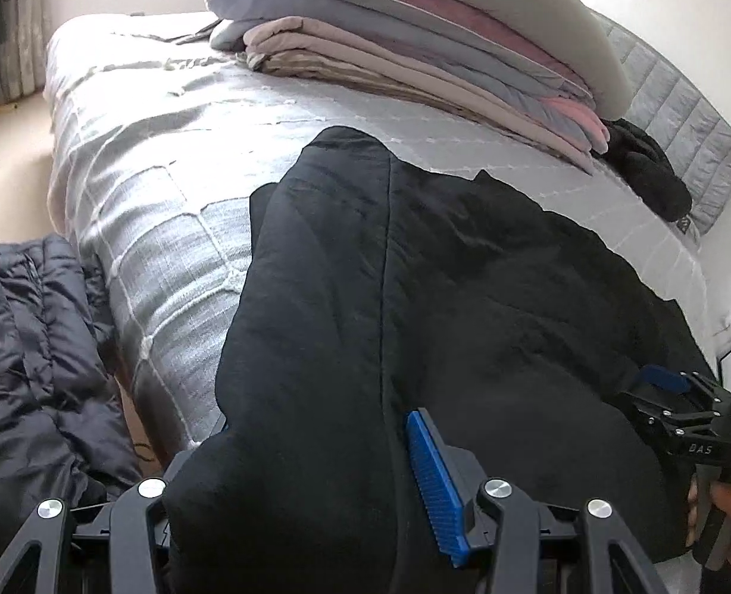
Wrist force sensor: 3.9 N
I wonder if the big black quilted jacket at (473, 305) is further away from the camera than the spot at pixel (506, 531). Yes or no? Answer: Yes.
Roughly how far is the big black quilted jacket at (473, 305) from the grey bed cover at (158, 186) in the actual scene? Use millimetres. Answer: My estimate is 241 mm.
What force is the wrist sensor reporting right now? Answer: 3.9 N
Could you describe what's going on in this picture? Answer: A piece of black clothing is spread over a bed with a shiny grey cover, with gripper jaws at its near edge and a second gripper at the right beside a person's fingers. A stack of folded bedding lies further back, and a dark puffy garment sits at the left edge.
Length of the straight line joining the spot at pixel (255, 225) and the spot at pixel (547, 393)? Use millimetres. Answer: Approximately 207 mm.
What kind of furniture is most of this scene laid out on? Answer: A bed
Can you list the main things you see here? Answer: Black garments, folded bedding, a bed, grippers, part of a hand
